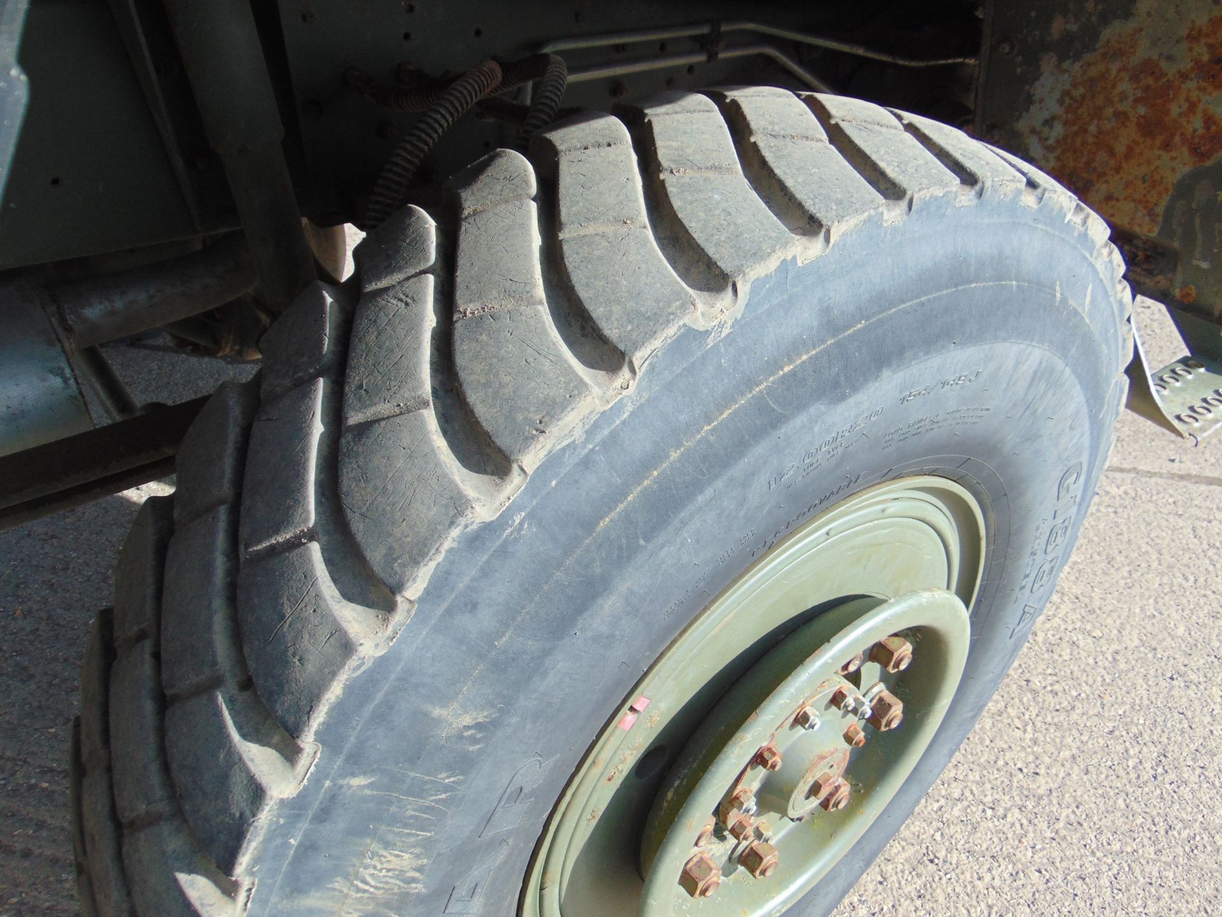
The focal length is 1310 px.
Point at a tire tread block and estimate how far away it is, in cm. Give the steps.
Position in the image: (506, 309)
Edges: (489, 155), (523, 454)
Size in pixels = √((523 − 489)² + (454 − 155)²) = 301 px
Actual size ≈ 21.0 cm
Distance = focal length × actual size / size in pixels = 1310 × 21.0 / 301 = 91.4 cm
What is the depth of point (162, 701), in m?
0.94
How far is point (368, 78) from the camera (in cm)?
117.5
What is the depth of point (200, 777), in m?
0.88
